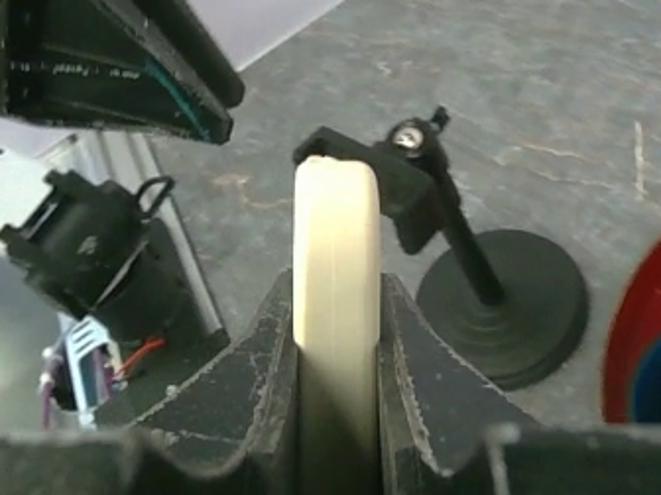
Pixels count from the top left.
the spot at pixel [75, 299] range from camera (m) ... 0.524
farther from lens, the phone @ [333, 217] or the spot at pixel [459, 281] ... spot at pixel [459, 281]
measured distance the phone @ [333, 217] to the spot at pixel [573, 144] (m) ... 0.480
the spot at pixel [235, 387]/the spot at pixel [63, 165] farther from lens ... spot at pixel [63, 165]
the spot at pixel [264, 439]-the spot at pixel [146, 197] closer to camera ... spot at pixel [264, 439]
